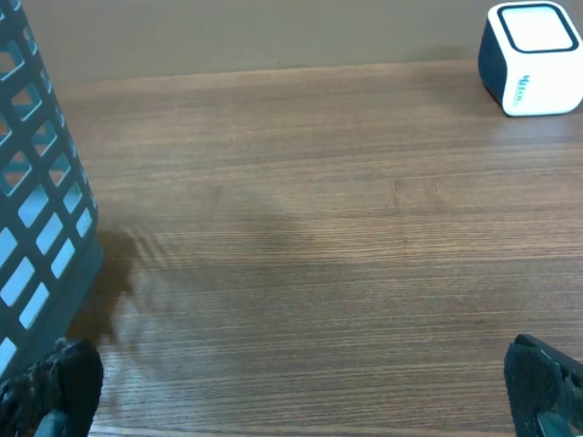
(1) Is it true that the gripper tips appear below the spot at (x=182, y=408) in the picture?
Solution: no
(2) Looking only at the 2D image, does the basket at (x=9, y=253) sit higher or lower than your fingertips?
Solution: higher
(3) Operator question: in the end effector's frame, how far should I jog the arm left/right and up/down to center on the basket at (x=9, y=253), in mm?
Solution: left: 158 mm; down: 36 mm
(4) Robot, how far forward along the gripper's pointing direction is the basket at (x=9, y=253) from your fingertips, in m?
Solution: 0.108 m
